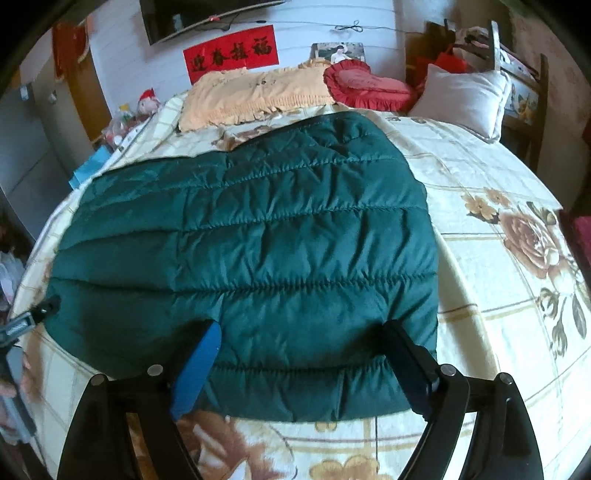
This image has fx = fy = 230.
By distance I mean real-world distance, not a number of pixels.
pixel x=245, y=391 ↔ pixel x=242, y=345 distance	2.7 cm.
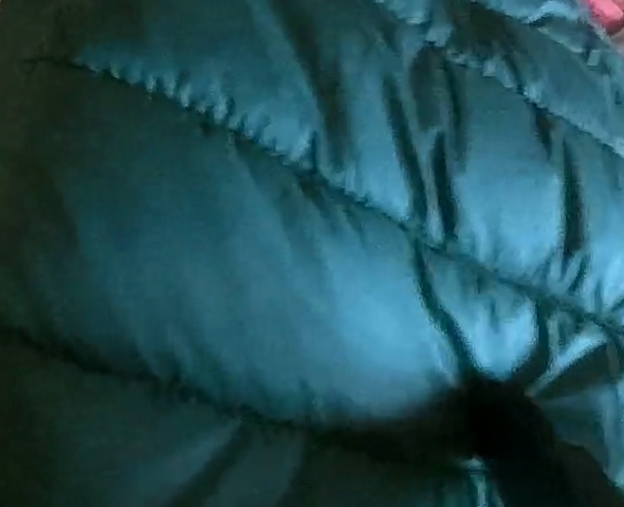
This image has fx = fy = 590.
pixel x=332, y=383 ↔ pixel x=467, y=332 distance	2.8 cm.
